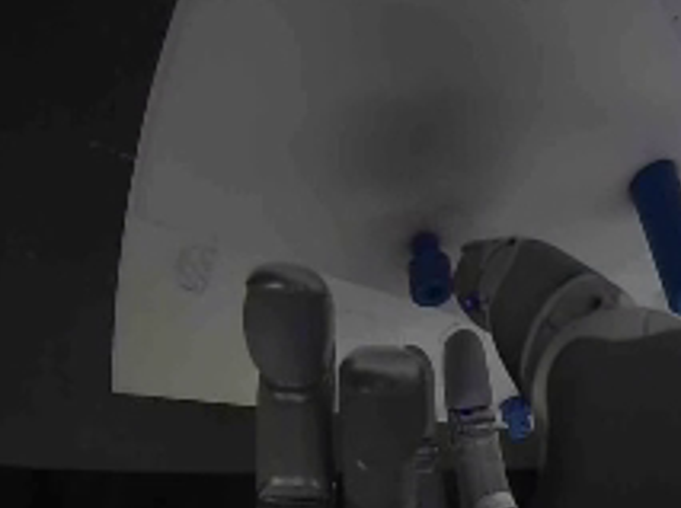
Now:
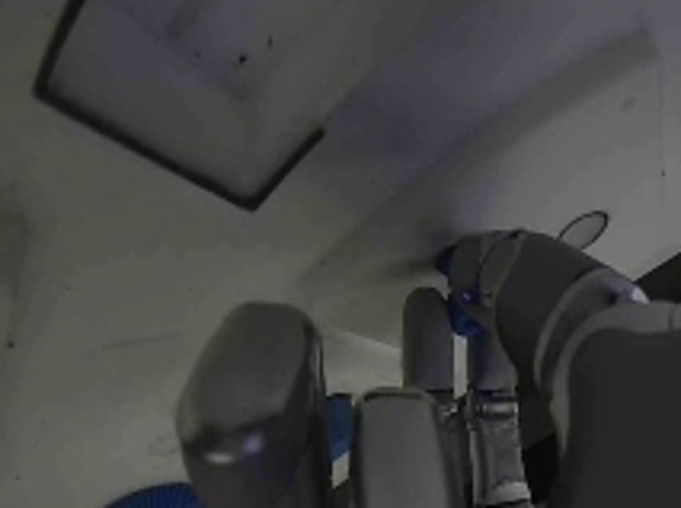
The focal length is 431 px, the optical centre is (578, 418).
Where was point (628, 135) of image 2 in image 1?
out of view
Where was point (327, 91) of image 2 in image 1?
out of view
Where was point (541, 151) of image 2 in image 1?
out of view
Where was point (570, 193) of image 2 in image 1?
out of view
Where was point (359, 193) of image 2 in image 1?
out of view
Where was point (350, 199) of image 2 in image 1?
out of view
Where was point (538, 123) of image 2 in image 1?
out of view
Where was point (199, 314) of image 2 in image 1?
out of view
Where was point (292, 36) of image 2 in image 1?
out of view
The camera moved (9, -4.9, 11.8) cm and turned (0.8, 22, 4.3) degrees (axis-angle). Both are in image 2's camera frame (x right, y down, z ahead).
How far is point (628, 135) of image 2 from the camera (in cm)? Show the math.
In image 1: out of view, so can't triangulate
Estimated depth ≈ 11.9 cm
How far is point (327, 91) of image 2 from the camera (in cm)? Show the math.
In image 1: out of view, so can't triangulate
Estimated depth ≈ 4.9 cm
